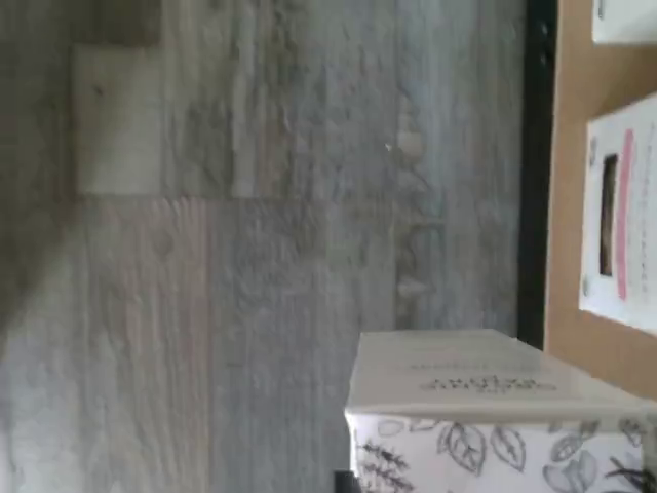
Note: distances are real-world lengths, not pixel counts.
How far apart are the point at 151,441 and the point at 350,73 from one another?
12.48 inches

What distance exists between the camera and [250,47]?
1.514 feet

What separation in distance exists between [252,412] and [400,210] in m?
0.19

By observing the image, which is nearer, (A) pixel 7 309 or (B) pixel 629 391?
(B) pixel 629 391

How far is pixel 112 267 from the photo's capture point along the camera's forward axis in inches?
18.40

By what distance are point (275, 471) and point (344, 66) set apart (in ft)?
1.03

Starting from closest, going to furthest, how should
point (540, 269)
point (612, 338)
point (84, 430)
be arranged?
point (612, 338)
point (540, 269)
point (84, 430)

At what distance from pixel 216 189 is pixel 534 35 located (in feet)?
0.84

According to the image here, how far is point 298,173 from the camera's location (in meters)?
0.47

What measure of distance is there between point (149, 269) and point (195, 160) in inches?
3.51

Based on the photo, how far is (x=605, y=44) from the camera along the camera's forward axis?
15.65 inches

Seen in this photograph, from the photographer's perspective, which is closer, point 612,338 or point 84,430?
point 612,338

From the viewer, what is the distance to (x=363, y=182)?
469 mm

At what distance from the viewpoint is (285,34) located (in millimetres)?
462

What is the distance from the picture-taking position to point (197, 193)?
46.6cm

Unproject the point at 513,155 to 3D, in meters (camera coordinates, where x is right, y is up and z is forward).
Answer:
(0.134, 0.078, 0.473)

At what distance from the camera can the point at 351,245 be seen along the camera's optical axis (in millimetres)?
472

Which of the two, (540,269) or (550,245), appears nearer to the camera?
(550,245)

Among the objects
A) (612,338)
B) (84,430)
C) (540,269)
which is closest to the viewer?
(612,338)

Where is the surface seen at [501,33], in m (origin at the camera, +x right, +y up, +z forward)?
(0.123, 0.168, 0.466)

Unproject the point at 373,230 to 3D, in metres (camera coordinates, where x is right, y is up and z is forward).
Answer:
(0.027, 0.021, 0.472)

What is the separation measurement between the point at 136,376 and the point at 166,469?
2.99 inches

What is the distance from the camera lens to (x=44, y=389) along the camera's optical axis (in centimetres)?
47.1
